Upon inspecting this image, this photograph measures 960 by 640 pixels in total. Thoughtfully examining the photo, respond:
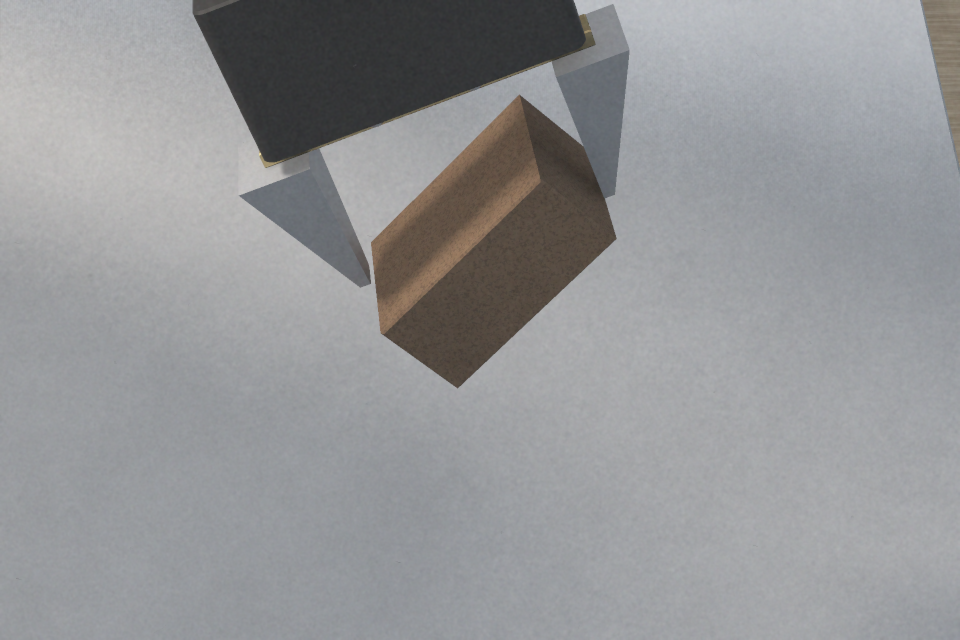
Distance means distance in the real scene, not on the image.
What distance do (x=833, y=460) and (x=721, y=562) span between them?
0.07m

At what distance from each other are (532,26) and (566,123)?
1.001 ft

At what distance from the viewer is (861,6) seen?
1.04m

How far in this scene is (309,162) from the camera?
2.321 feet

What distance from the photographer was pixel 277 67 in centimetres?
68.3

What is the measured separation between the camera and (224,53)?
0.68 m

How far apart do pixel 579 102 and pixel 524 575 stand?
0.25m

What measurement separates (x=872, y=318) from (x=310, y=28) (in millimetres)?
378

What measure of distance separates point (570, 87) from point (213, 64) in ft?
1.04

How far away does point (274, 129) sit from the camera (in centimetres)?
69.5

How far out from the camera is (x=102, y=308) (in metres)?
0.91

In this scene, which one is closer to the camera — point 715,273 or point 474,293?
point 474,293

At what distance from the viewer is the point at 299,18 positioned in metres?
0.68

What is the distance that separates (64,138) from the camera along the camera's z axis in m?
0.95

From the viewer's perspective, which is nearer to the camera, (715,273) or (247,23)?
(247,23)

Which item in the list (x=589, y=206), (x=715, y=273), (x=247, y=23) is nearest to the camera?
(x=247, y=23)

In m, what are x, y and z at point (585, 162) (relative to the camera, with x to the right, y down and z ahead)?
(0.037, -0.055, 0.751)

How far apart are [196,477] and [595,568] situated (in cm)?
16.8

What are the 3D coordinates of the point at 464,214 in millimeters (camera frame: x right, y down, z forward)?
(-5, -35, 728)

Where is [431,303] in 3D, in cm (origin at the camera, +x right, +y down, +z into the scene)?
(-1.6, -0.5, 72.1)

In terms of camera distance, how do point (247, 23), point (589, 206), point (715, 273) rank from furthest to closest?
point (715, 273), point (589, 206), point (247, 23)

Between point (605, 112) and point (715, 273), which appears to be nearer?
point (605, 112)

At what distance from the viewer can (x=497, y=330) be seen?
72.9 cm
